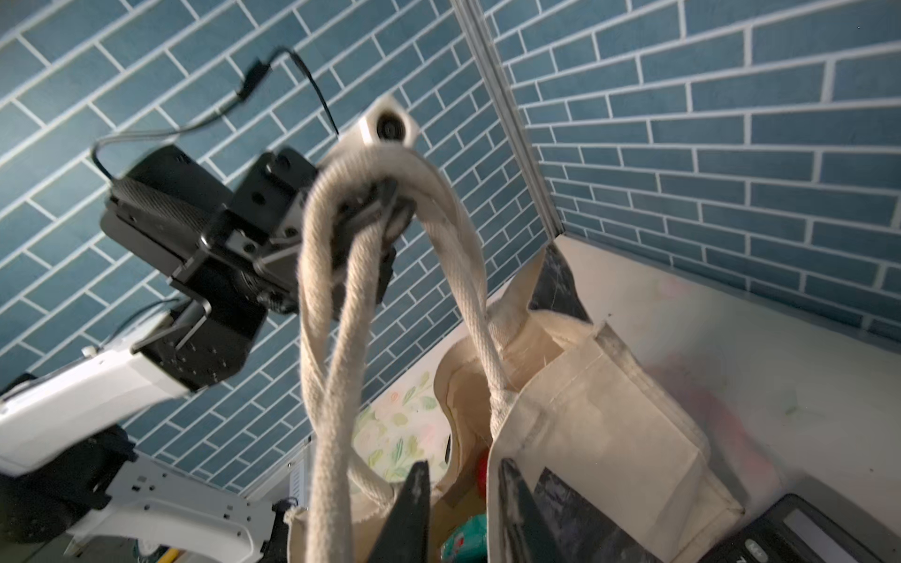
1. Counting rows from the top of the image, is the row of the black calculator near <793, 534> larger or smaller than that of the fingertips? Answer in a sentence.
The row number is larger for the black calculator near <793, 534>.
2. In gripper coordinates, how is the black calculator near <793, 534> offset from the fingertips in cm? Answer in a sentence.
Go 30.7 cm right, 22.3 cm down and 10.0 cm forward.
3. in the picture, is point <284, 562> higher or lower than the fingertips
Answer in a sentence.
Point <284, 562> is lower in the picture.
